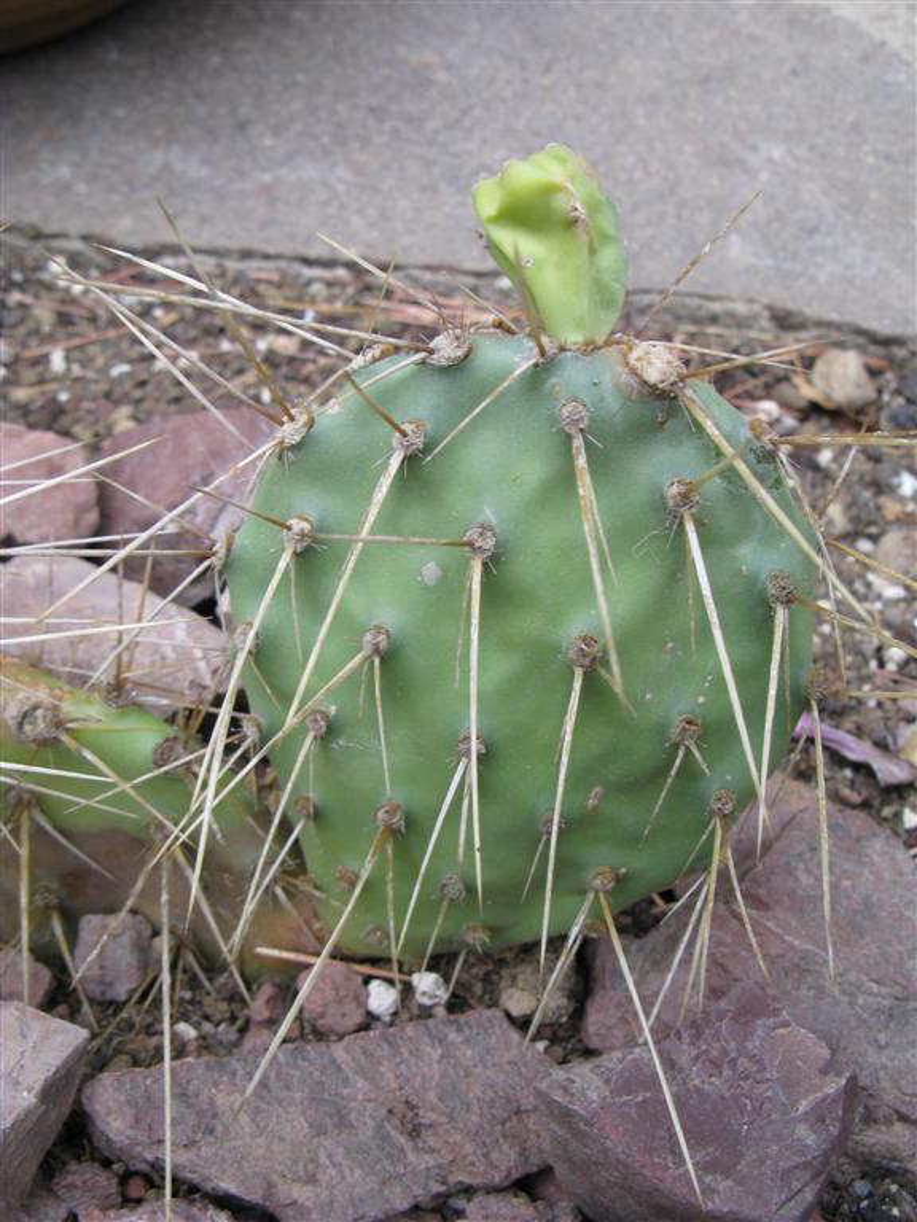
Query: Planning a pinch grasp on the prickly pear cactus located at column 519, row 607: how wide is it? Reply in plain English.
Result: Measured across, the prickly pear cactus located at column 519, row 607 comes to 9.7 centimetres.
Query: In this picture, how far from the camera is the prickly pear cactus located at column 519, row 607? Reply in plain English.
Result: The photo places the prickly pear cactus located at column 519, row 607 at a depth of 37.1 centimetres.
